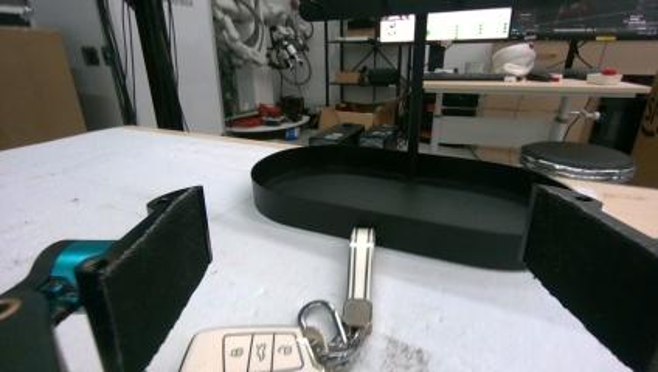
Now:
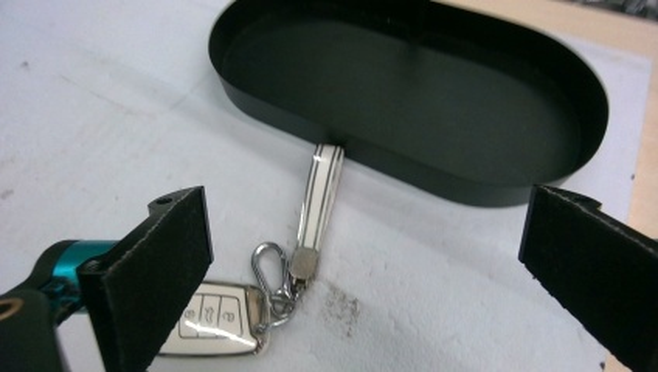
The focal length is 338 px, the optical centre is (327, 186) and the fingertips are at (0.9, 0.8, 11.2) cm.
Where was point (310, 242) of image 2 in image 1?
[360, 295]
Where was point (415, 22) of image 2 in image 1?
[409, 169]
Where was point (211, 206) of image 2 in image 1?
[249, 283]
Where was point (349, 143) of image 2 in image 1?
[381, 224]
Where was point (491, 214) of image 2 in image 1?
[524, 276]
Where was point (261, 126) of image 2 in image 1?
[293, 230]
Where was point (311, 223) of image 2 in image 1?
[358, 282]
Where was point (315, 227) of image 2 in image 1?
[363, 285]
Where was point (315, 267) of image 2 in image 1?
[369, 318]
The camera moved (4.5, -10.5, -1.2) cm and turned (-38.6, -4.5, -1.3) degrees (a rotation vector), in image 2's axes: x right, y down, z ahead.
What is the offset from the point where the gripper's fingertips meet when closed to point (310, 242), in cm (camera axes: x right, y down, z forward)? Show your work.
In image 1: (360, 295)
Lens distortion: small
Corrected for the turn = (360, 295) rotated by (38.6, 4.5, 1.3) degrees = (389, 59)
Shift in y = 59 - 242 = -183 px
Pixels from centre = 59 - 186 = -127 px
Depth = (focal length * move down - pixels from centre * move ahead) / shift = (338 * (-10.5) - (-127) * (-1.2)) / (-183) = (-3549 - 152.4) / (-183) = -3701.4 / (-183) = 20.2 cm
Right of the camera = (x - centre x) * depth / focal length = (310 - 327) * 20.2 / 338 = -1.0 cm
Down from the camera = (y - centre y) * depth / focal length = (242 - 186) * 20.2 / 338 = 3.3 cm
Offset = (right, down, depth) - fingertips = (-1.0, 3.3, 20.2) - (0.9, 0.8, 11.2) = (-1.9, 2.5, 9.0) cm
If I closed now, would that point be between the fingertips? no
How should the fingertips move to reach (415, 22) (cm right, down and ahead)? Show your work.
In image 1: (409, 169)
Lens distortion: small
Corrected for the turn = (409, 169) rotated by (38.6, 4.5, 1.3) degrees = (476, -115)
Shift in y = -115 - 22 = -137 px
Pixels from centre = -115 - 186 = -301 px
Depth = (focal length * move down - pixels from centre * move ahead) / shift = (338 * (-10.5) - (-301) * (-1.2)) / (-137) = (-3549 - 361.2) / (-137) = -3910.2 / (-137) = 28.5 cm
Right of the camera ~ 7.4 cm
Down from the camera ~ -14.0 cm
Offset = (right, down, depth) - fingertips = (7.4, -14.0, 28.5) - (0.9, 0.8, 11.2) = (6.5, -14.8, 17.3) cm
If I closed now, would that point be between the fingertips? no
